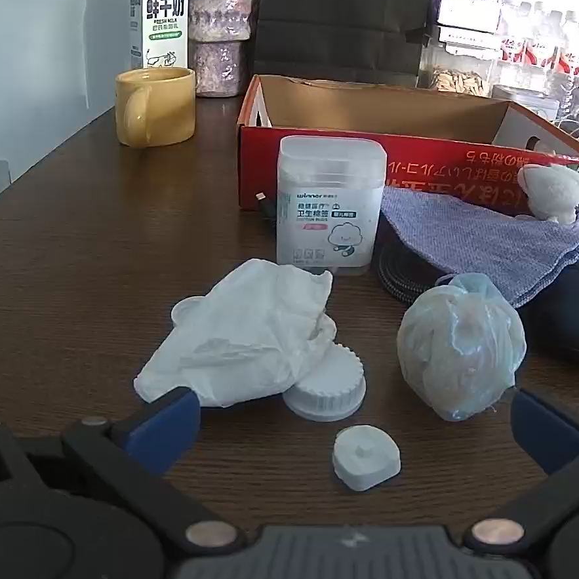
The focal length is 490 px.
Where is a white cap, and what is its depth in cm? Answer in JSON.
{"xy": [325, 391], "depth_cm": 21.5}
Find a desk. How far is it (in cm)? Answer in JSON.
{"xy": [32, 259], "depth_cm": 29.8}
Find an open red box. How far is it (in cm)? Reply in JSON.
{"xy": [425, 148], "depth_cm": 37.4}
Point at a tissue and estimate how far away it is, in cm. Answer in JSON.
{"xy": [242, 338], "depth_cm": 22.2}
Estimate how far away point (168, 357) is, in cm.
21.6
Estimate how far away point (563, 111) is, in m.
0.824
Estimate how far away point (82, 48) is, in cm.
74.4
